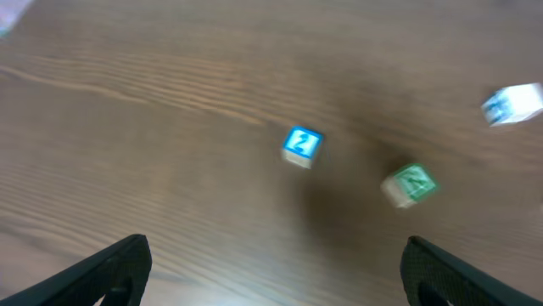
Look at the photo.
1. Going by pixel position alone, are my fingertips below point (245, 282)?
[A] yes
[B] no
[B]
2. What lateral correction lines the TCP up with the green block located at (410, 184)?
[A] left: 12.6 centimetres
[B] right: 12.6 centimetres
[B]
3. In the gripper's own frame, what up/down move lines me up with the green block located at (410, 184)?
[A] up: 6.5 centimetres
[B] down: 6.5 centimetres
[B]
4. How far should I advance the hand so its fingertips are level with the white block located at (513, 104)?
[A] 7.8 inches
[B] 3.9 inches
[A]
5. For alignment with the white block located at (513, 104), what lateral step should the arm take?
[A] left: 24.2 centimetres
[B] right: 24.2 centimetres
[B]
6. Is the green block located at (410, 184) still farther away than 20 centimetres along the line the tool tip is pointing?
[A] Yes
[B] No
[B]
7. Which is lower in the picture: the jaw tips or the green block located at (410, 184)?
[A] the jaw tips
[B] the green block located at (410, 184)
[A]
